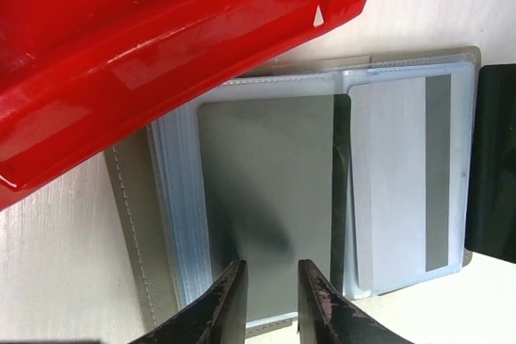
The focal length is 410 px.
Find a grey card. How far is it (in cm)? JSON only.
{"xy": [266, 136], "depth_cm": 13.5}
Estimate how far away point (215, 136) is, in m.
0.127
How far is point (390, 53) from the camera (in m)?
0.162
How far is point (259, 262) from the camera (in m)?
0.149
